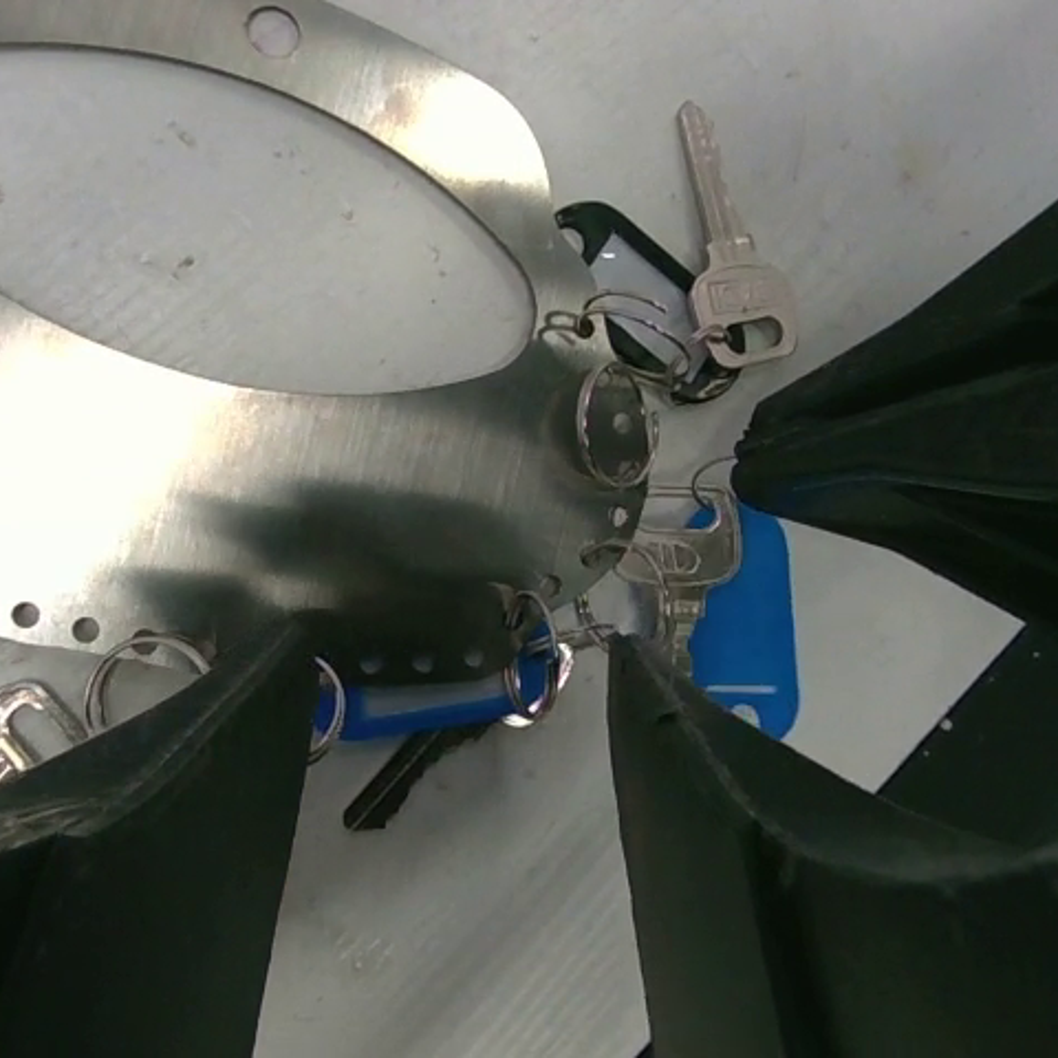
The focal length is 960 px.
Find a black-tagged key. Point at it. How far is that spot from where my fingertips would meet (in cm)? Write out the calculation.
Where the fingertips would meet: at (457, 649), depth: about 14.9 cm
Black-tagged key: at (428, 748), depth: about 17.7 cm
Forward = object depth - fingertip depth = 17.7 - 14.9 = 2.8 cm
Right of the fingertips: about -0.6 cm
Down from the fingertips: about 2.1 cm
Straight-line distance = sqrt(forward^2 + right^2 + down^2) = sqrt(2.8^2 + (-0.6)^2 + 2.1^2) = 3.6 cm
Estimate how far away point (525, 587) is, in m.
0.178
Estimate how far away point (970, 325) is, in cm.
12.2
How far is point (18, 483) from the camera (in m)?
0.156
